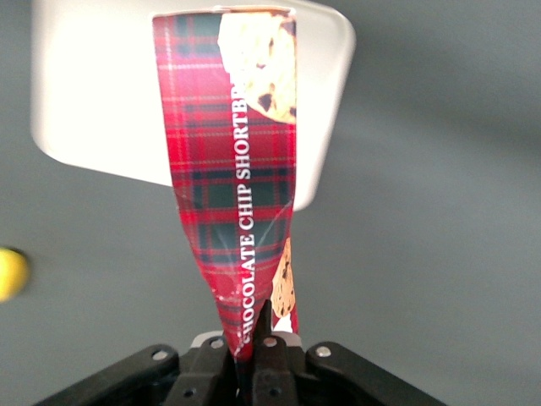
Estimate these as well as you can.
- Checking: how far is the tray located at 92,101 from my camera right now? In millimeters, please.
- 418 mm
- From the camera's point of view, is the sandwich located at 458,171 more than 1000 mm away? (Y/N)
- not in the image
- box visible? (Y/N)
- Y
